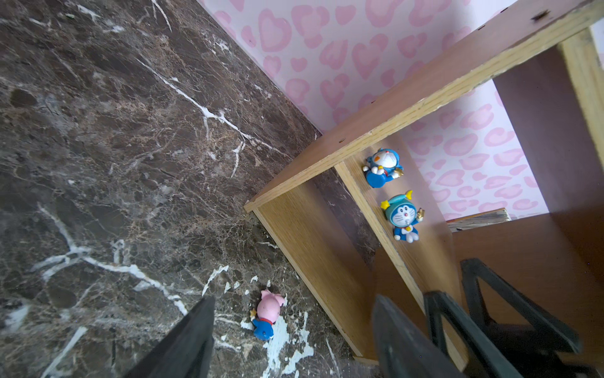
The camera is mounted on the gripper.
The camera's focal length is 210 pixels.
<question>Give the sideways, vertical and forward/back distances from the fingertips to the pink toy located at (268, 314). Answer in millimetres. A rough figure will do.</question>
<answer>Left 34 mm / down 162 mm / forward 106 mm.</answer>
